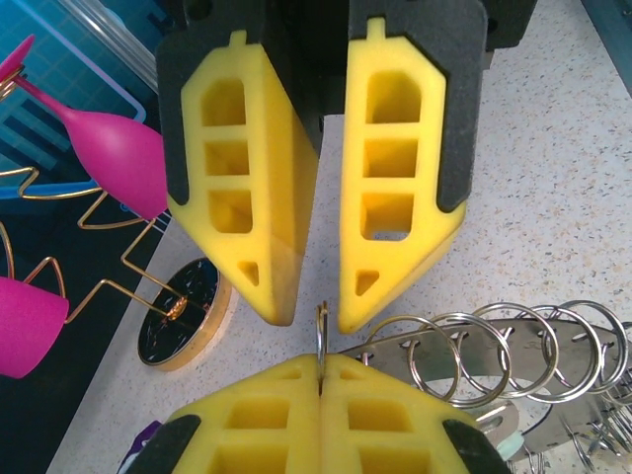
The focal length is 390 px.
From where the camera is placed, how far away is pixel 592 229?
26.3cm

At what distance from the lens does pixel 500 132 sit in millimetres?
365

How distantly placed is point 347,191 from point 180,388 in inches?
17.04

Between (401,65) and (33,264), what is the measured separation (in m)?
0.659

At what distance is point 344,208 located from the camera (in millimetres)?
80

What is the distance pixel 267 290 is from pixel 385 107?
48 mm

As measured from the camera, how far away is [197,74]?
8.4 cm

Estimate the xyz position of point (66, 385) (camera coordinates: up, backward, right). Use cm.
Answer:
(-21.7, -55.2, -36.2)

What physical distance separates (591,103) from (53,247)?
703 mm

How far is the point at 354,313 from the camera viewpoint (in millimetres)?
83

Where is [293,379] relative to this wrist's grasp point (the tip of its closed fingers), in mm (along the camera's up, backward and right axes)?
(5, 15, -6)

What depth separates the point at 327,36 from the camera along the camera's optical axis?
106 millimetres

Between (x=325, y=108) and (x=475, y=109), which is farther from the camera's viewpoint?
(x=325, y=108)

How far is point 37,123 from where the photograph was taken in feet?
1.983

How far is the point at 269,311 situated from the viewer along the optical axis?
0.291 ft

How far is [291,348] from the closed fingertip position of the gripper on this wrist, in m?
0.288

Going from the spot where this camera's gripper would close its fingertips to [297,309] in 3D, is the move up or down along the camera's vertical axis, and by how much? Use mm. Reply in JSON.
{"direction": "down", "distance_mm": 41}

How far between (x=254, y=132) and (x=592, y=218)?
0.277 meters

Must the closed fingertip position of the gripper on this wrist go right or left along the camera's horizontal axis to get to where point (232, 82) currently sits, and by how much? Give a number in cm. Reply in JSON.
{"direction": "left", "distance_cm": 2.0}

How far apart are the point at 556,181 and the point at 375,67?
0.940 ft

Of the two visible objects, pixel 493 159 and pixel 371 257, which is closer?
pixel 371 257

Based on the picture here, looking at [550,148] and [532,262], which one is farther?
[550,148]

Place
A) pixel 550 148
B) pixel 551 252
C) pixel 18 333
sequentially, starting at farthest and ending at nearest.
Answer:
1. pixel 18 333
2. pixel 550 148
3. pixel 551 252

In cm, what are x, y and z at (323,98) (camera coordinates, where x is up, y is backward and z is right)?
(4.7, -13.2, 0.3)

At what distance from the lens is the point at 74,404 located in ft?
1.818

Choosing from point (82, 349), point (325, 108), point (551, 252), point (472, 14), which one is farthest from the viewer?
point (82, 349)

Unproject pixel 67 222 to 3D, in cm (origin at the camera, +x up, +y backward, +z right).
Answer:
(2.2, -61.2, -39.9)
